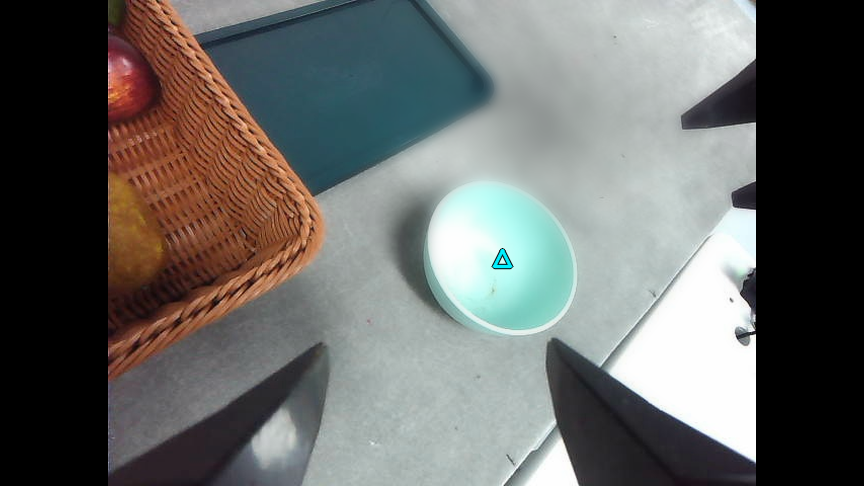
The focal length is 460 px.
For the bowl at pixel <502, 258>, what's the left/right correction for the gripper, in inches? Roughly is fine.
2 inches to the right

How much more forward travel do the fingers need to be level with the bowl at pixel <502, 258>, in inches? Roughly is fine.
approx. 10 inches

